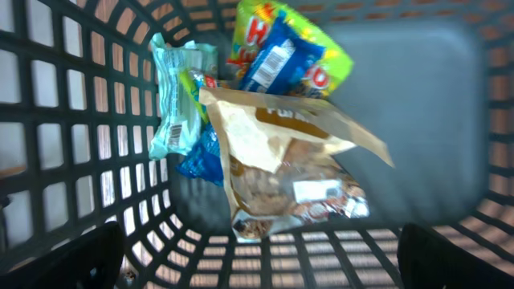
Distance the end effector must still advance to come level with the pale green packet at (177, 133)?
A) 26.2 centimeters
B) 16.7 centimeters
B
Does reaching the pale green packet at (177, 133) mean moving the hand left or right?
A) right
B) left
B
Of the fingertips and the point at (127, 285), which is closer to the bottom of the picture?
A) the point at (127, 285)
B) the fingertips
A
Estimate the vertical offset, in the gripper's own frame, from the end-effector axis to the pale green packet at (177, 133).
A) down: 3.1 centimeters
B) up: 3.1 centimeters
A
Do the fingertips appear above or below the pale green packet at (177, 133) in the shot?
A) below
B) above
A
